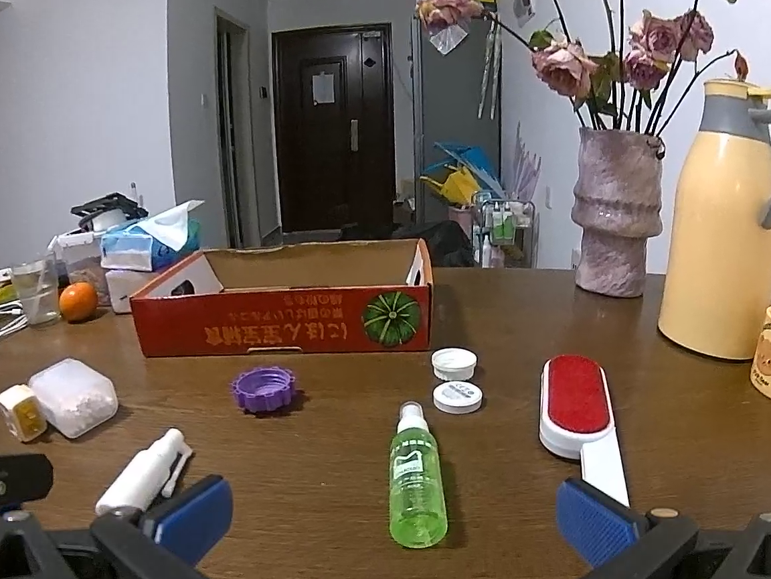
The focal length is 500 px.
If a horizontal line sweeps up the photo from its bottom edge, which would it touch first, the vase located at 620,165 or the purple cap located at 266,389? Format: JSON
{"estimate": "the purple cap"}
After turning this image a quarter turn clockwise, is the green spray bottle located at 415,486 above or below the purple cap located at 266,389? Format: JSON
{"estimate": "below"}
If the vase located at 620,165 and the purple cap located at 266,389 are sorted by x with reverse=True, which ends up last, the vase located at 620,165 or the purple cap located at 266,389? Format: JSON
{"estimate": "the purple cap"}
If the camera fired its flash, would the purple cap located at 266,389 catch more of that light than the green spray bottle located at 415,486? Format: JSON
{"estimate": "no"}
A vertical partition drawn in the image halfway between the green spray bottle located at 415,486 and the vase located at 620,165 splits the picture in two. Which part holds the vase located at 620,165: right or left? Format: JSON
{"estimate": "right"}
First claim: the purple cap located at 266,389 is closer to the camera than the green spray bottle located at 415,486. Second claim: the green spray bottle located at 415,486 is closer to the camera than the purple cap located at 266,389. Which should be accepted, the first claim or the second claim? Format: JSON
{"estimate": "the second claim"}
